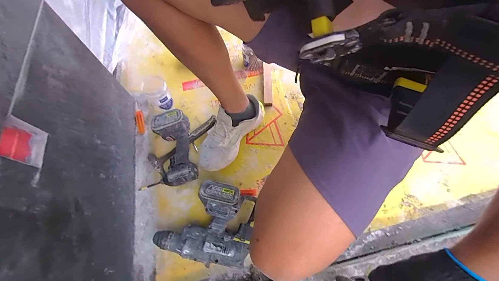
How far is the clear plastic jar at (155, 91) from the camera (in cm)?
77.0
